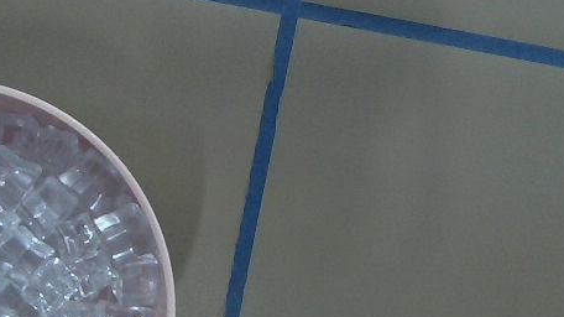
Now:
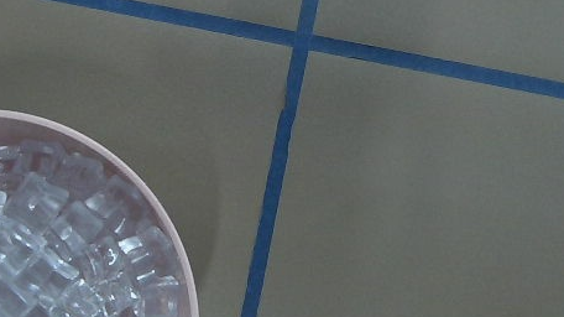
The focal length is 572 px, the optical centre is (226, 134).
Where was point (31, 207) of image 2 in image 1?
[2, 183]
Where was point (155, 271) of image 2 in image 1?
[133, 249]
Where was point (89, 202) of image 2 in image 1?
[63, 177]
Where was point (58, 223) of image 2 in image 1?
[31, 199]
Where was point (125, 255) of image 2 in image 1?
[101, 233]
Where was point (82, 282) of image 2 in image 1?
[56, 261]
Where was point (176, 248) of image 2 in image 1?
[151, 225]
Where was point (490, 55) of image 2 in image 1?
[490, 22]
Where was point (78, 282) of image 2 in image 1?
[52, 261]
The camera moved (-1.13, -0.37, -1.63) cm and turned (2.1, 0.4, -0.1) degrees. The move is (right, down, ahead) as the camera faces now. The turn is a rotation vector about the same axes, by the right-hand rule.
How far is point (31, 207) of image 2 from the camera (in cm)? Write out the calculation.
Same point in image 1: (2, 183)
Lens distortion: small
Without the rotation = (2, 183) rotated by (-2.1, -0.4, 0.1) degrees = (-4, 204)
Shift in x = -4 - 31 = -35 px
Pixels from centre = -4 - 226 = -230 px
Depth = (focal length * move right - pixels from centre * move ahead) / shift = (572 * (-1.13) - (-230) * (-1.63)) / (-35) = (-646.36 - 374.9) / (-35) = -1021.26 / (-35) = 29.2 cm
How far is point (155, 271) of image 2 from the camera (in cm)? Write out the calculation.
Same point in image 1: (133, 249)
Lens distortion: small
Without the rotation = (133, 249) rotated by (-2.1, -0.4, 0.1) degrees = (128, 271)
Shift in x = 128 - 155 = -27 px
Pixels from centre = 128 - 226 = -98 px
Depth = (focal length * move right - pixels from centre * move ahead) / shift = (572 * (-1.13) - (-98) * (-1.63)) / (-27) = (-646.36 - 159.74) / (-27) = -806.1 / (-27) = 29.9 cm
